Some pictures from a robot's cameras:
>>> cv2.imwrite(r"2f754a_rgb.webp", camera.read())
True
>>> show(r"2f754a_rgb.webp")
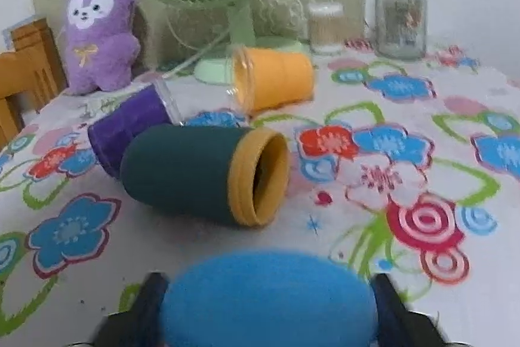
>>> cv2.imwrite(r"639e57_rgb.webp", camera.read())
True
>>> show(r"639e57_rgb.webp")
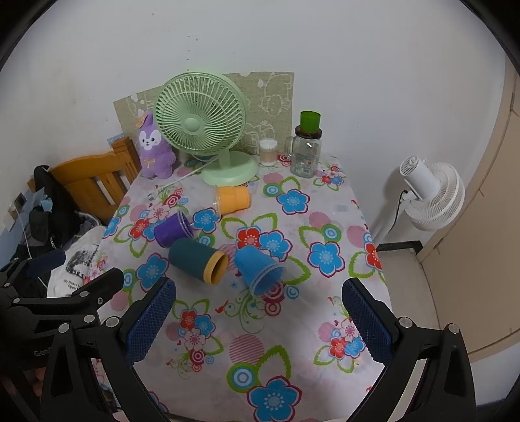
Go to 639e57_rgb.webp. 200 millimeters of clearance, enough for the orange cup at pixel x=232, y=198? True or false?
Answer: true
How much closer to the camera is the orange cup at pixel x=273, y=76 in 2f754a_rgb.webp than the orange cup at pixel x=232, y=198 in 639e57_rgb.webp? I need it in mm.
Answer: 94 millimeters
